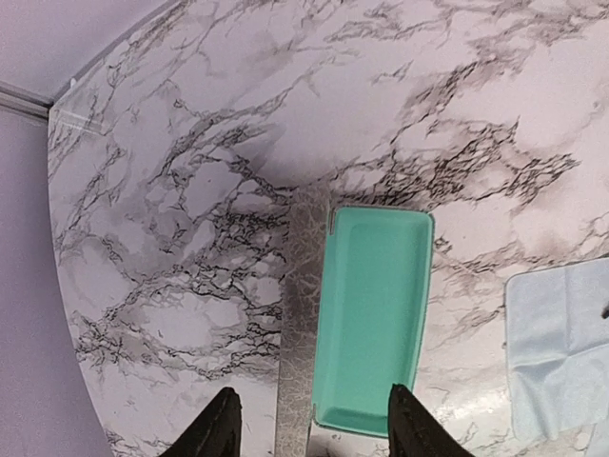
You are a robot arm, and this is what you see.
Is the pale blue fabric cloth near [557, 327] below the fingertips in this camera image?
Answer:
Nope.
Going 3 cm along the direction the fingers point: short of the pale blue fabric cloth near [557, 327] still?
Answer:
Yep.
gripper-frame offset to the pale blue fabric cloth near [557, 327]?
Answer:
Go 17.5 cm right, 4.6 cm down and 7.1 cm forward.
